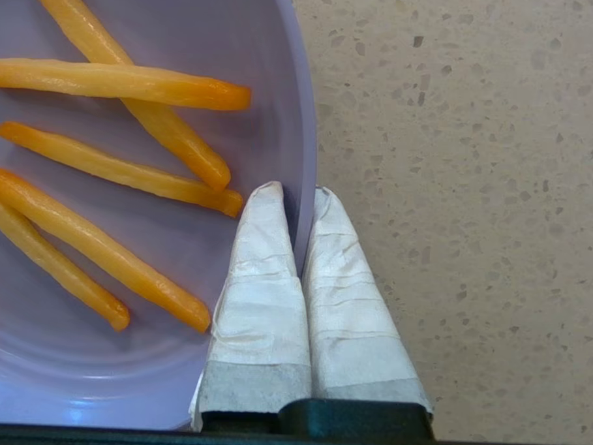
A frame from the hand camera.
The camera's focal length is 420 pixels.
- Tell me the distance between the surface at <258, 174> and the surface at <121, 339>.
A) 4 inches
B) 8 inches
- A
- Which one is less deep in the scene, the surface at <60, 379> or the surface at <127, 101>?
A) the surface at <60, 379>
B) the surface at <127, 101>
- B
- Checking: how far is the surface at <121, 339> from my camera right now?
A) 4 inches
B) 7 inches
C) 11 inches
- B
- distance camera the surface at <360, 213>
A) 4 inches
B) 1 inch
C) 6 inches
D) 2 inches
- C
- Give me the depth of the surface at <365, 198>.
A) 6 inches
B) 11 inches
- A
